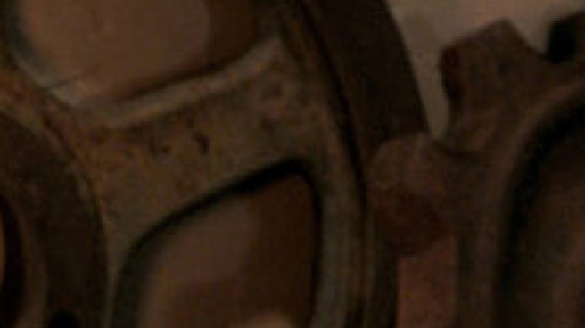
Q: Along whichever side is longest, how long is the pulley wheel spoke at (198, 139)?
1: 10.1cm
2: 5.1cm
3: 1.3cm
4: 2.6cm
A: 2
